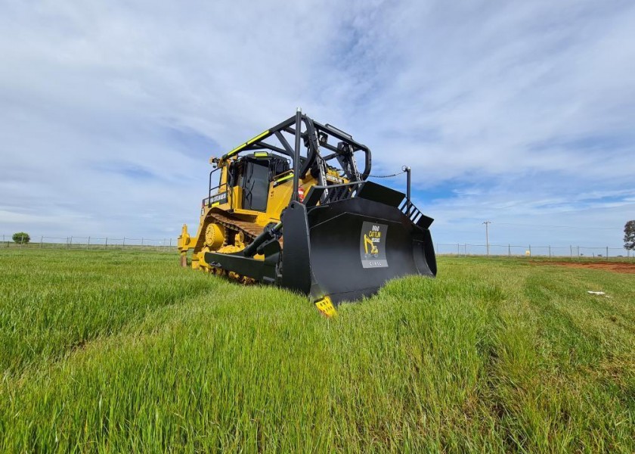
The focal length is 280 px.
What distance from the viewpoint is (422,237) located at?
18.4 ft

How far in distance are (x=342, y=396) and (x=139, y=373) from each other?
3.28 feet

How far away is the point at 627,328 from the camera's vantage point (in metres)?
2.53

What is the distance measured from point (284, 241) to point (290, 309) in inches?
43.0

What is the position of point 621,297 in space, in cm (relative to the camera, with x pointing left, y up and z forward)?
(-503, -117, 461)

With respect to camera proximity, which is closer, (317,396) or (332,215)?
(317,396)

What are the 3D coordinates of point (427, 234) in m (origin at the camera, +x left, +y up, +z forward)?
(-2.19, -0.16, 5.55)

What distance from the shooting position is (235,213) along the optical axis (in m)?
6.41

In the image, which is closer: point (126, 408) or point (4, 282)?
point (126, 408)

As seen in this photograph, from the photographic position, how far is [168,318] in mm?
2740

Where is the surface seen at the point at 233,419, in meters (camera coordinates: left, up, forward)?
(0.33, -0.76, 1.10)

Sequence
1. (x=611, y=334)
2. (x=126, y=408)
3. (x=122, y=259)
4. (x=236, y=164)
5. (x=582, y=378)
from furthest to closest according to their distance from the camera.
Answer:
(x=122, y=259), (x=236, y=164), (x=611, y=334), (x=582, y=378), (x=126, y=408)

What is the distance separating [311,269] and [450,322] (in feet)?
5.32

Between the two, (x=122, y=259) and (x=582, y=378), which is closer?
(x=582, y=378)

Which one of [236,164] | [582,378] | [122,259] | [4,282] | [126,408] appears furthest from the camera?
[122,259]

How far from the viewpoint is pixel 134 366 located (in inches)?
56.0

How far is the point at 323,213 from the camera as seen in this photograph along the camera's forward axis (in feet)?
12.3

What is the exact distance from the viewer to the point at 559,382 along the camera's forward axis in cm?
134

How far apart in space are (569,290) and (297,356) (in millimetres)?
6015

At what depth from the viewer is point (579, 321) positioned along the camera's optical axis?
2.58 metres

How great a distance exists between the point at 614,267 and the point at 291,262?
1124 inches

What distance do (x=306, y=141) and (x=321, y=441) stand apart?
4.54 metres

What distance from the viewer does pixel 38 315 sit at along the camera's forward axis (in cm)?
238
